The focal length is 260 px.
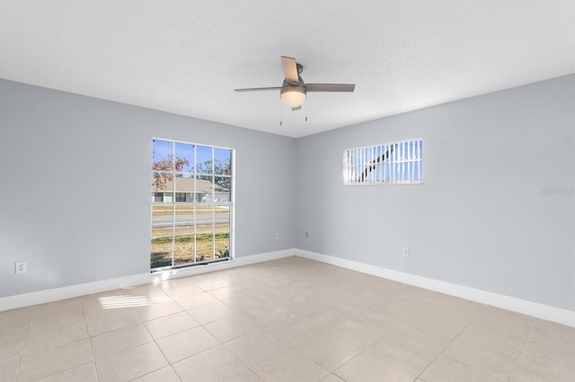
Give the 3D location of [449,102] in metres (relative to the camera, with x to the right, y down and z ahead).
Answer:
(2.29, -1.25, 3.69)

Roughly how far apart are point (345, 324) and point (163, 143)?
12.9 feet

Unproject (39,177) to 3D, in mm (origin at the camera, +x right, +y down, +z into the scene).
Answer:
(-3083, -162, 3244)

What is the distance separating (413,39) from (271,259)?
179 inches

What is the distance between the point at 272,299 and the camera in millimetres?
3422

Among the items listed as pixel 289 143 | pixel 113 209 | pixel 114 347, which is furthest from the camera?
pixel 289 143

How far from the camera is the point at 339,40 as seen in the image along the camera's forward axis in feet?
7.42

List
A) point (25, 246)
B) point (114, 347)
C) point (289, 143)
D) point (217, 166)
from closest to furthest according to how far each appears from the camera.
1. point (114, 347)
2. point (25, 246)
3. point (217, 166)
4. point (289, 143)

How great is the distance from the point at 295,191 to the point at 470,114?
3.60 m

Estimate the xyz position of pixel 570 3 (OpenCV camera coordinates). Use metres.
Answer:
(1.93, -1.28, 1.78)

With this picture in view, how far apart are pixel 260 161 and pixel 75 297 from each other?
3631 millimetres

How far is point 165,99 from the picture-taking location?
3693mm

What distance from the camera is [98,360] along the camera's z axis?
2.15m

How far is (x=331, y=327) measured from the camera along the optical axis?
2.70 m

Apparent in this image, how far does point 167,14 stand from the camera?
1.95m

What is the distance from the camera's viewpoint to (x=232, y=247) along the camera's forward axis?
5.06m

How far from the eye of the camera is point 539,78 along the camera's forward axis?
294 cm

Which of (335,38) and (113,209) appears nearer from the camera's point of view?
(335,38)

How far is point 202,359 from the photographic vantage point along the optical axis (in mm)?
2164

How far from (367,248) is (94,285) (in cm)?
421

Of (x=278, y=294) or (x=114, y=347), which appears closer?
(x=114, y=347)

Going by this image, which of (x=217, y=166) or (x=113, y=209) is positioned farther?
(x=217, y=166)

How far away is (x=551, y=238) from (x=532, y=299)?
0.75 metres
